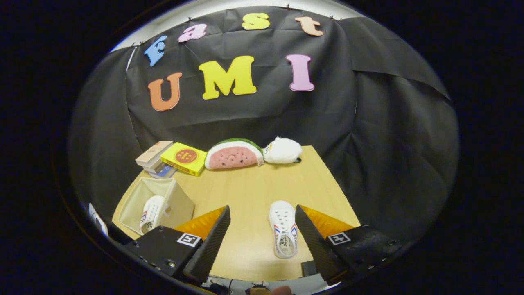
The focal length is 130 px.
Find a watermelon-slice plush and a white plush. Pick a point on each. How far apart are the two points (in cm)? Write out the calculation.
Watermelon-slice plush: pixel (235, 153), depth ~ 61.4 cm
White plush: pixel (283, 150), depth ~ 61.6 cm
Difference across the image ~ 22.4 cm
Depth difference = 61.6 - 61.4 = 0.2 cm
Straight-line distance = sqrt(difference across the image**2 + depth difference**2) = sqrt(22.4**2 + 0.2**2) = 22.4 cm
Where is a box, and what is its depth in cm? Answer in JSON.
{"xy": [182, 156], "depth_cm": 62.8}
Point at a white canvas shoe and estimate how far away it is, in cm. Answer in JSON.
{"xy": [283, 223], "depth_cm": 30.3}
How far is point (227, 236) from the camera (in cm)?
30.2
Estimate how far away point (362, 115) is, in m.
0.71
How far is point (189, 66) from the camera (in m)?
0.61
